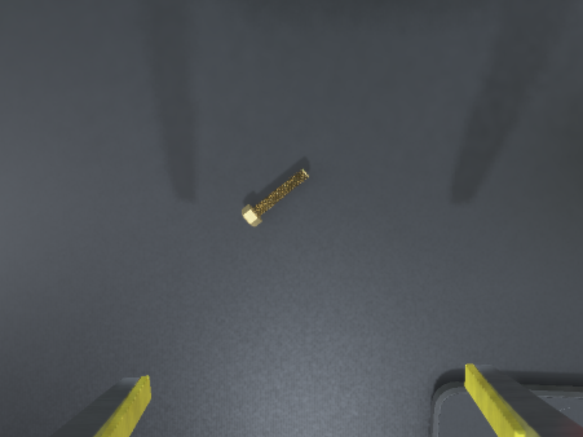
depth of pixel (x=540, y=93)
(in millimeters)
182mm

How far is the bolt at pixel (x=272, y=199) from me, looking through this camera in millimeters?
189mm

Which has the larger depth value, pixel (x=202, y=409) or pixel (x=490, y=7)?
pixel (x=202, y=409)

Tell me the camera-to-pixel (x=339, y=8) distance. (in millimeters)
183mm

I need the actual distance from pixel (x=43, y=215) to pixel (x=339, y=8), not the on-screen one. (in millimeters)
150mm

